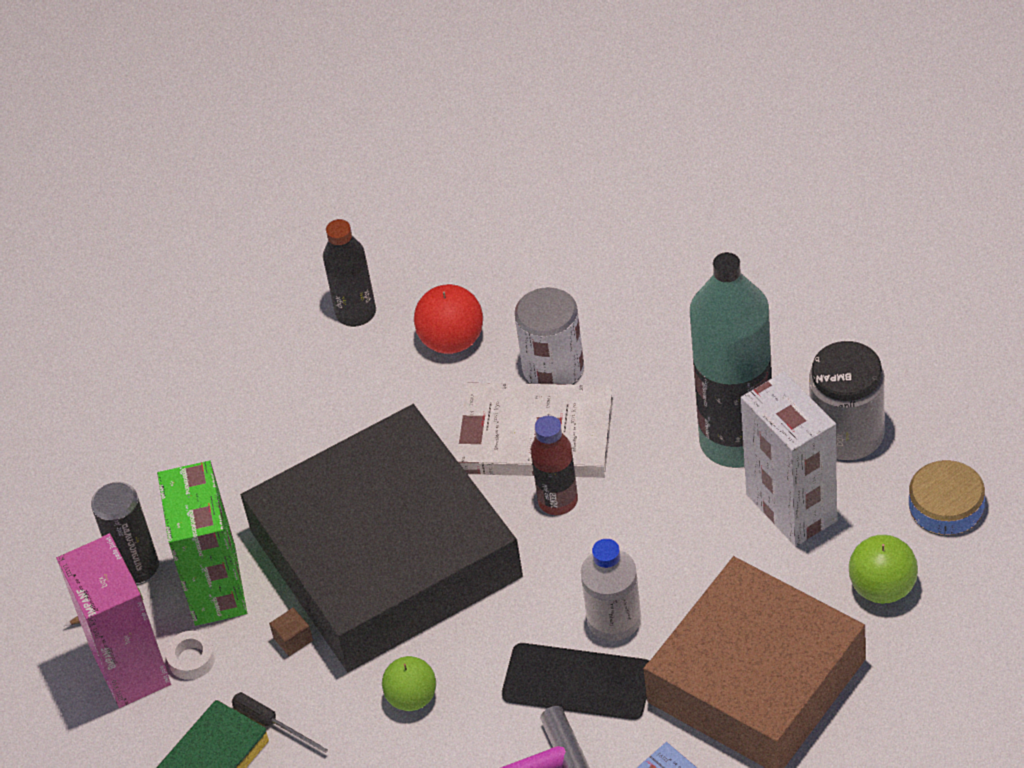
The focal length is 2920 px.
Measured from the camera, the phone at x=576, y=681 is 3.20 m away.
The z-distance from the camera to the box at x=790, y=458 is 3.17 m.
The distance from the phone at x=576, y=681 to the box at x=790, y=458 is 0.34 m.
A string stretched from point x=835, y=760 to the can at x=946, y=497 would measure 0.35 m.
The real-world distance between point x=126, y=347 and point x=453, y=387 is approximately 0.41 m.
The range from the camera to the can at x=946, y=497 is 3.27 m.
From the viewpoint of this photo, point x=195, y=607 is 3.28 m away.
